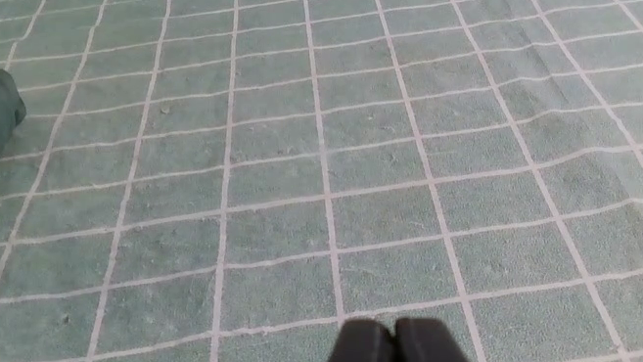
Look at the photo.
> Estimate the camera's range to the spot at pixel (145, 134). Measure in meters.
0.485 m.
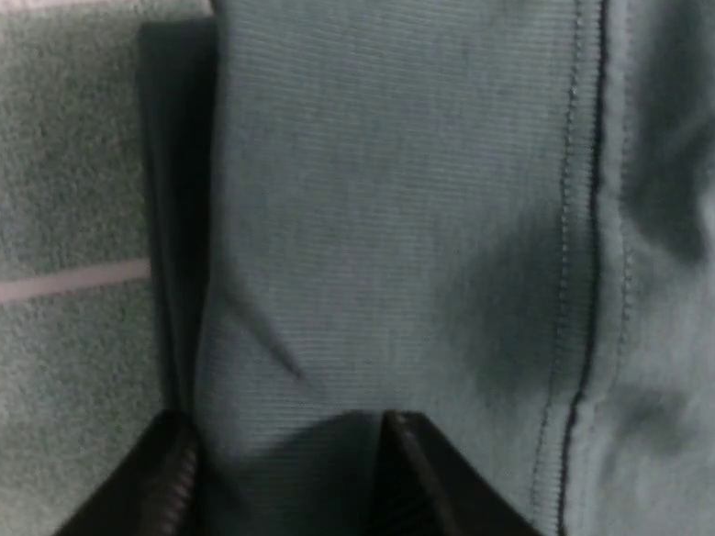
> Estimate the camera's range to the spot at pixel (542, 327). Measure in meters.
0.128 m.
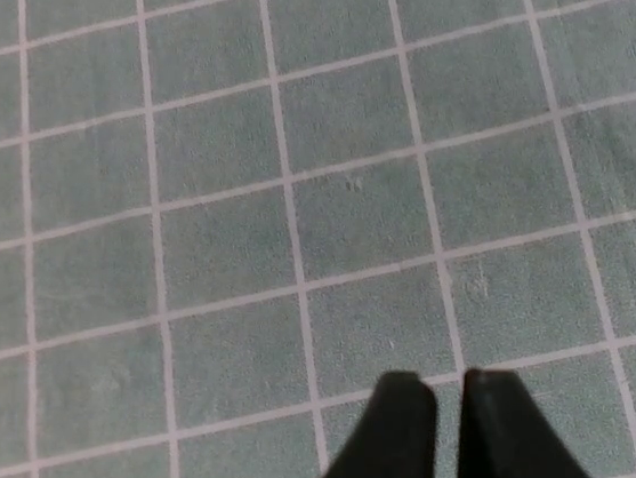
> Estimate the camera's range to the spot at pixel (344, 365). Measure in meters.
0.333 m.
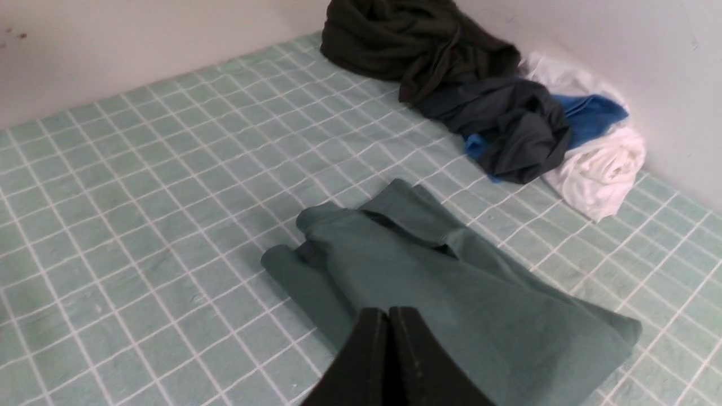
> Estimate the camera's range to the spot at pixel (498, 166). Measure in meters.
0.705 m.
